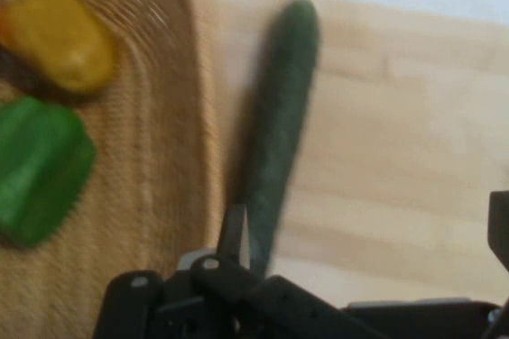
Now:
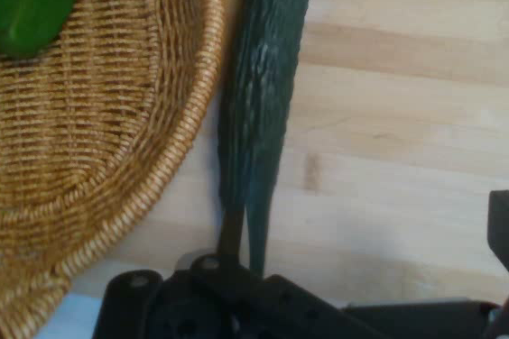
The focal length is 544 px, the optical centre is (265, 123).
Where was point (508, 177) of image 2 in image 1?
out of view
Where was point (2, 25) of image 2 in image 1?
[21, 226]
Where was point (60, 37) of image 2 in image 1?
[61, 226]
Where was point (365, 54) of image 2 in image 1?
[328, 258]
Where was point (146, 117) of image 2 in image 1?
hidden
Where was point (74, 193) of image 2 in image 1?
out of view
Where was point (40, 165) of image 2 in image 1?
out of view
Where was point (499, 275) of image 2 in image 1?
out of view
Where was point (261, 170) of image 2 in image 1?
out of view
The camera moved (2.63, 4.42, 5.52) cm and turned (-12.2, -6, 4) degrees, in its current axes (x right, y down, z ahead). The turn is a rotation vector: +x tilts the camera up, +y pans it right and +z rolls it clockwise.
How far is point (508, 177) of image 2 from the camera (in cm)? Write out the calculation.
Same point in image 1: out of view, so can't triangulate
Depth by eye ~ 27.8 cm
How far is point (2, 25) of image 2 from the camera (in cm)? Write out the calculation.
Same point in image 1: (21, 226)
Lens distortion: small
With the camera's turn undone = (21, 226) rotated by (12.2, 6, -4) degrees = (94, 121)
Disparity in y = 121 - 25 = 96 px
Pixels from centre = 121 - 123 = -2 px
Depth = (focal length * move down - pixels from centre * move ahead) / disparity = (544 * 4.42 - (-2) * 5.52) / 96 = (2404.48 - (-11.04)) / 96 = 2415.52 / 96 = 25.2 cm
